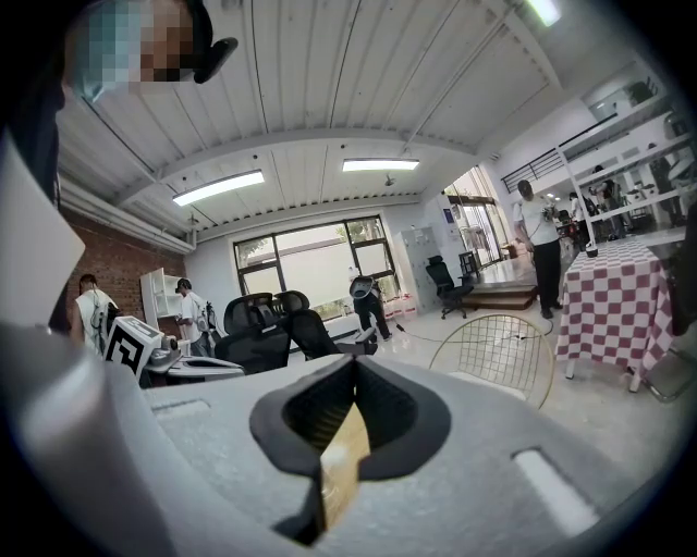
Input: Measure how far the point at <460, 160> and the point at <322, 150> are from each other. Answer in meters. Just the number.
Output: 2.9
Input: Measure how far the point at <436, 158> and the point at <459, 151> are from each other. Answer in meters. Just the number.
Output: 0.5
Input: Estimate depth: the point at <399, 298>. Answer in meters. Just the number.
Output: 3.7
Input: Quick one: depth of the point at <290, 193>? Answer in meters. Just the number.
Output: 2.8
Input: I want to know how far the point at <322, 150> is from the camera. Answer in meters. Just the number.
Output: 2.0
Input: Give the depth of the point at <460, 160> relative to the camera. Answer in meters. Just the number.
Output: 2.7
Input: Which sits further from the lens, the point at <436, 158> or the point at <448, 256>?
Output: point at <448, 256>
